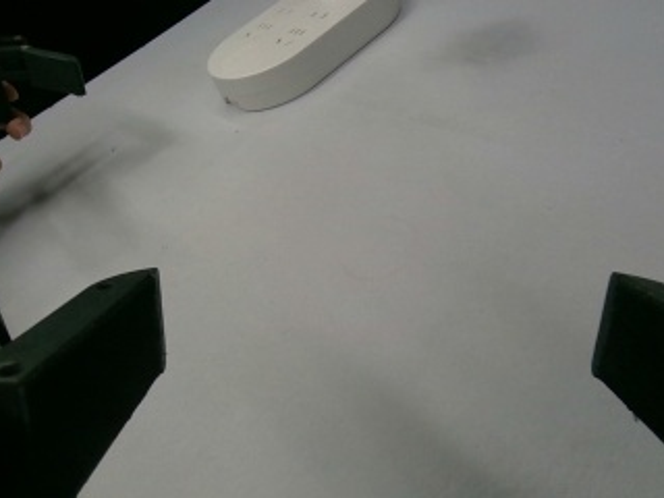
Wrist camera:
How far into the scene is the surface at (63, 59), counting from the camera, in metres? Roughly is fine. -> 0.30
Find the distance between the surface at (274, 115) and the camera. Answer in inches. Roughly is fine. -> 13
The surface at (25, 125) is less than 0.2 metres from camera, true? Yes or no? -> No
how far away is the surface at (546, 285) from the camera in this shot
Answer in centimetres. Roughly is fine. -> 18
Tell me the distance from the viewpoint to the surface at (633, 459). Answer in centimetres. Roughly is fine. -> 14
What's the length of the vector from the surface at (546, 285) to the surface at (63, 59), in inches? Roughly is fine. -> 13
